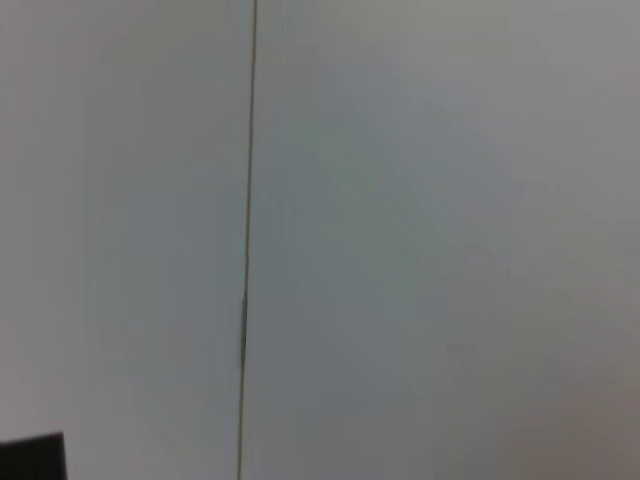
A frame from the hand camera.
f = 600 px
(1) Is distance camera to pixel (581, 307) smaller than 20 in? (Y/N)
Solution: Y
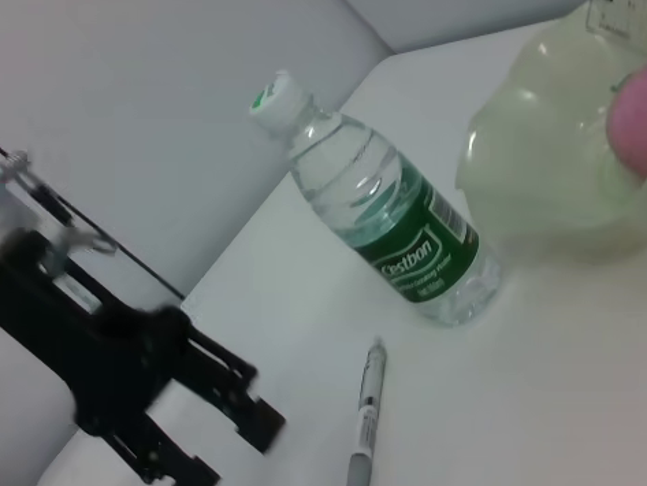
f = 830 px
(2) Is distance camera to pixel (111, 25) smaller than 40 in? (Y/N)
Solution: Y
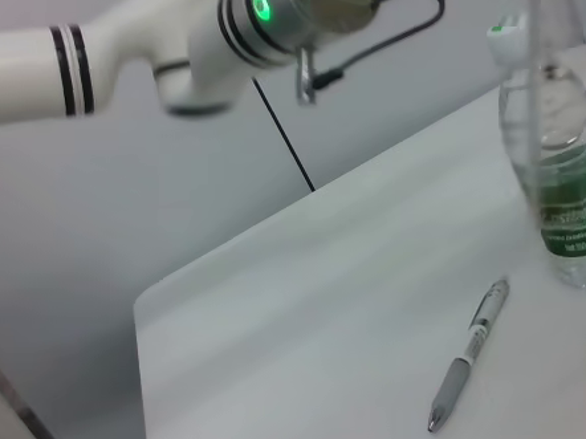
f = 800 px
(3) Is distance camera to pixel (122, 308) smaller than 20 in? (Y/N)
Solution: N
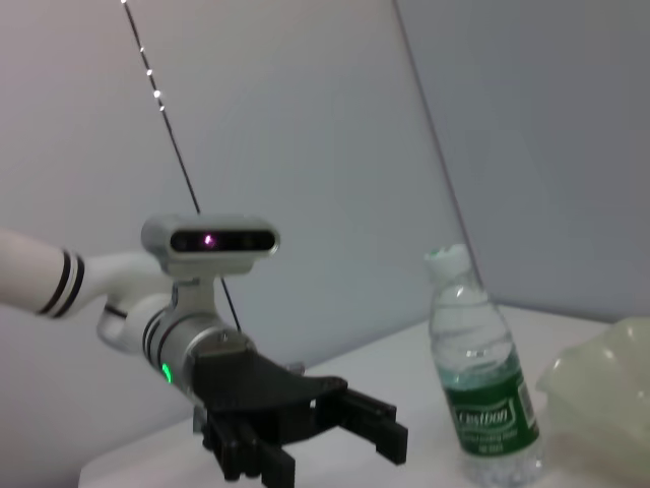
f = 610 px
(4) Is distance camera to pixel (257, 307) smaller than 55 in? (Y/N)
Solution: Y
